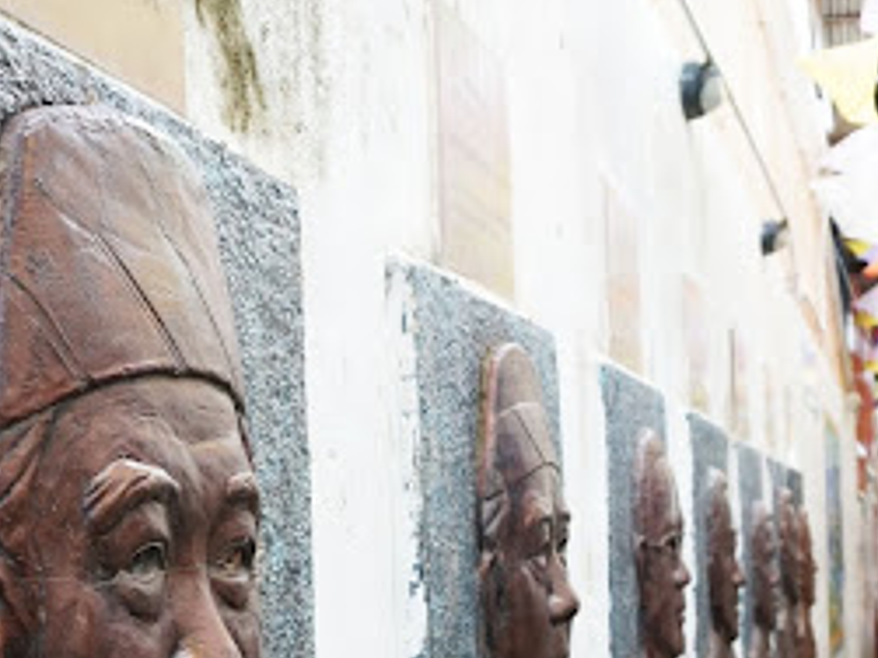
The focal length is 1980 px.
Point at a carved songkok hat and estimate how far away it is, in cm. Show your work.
Position in the image: (96, 267)
Edge pixels: (82, 393), (110, 110)
Size in the image = sqrt((110 - 82)^2 + (393 - 110)^2) = 284 px
True size: about 15.4 cm
Depth = focal length * true size / size in the image = 1980 * 15.4 / 284 = 107.4 cm
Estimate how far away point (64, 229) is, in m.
1.059
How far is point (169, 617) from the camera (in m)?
1.070
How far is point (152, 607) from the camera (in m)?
1.060
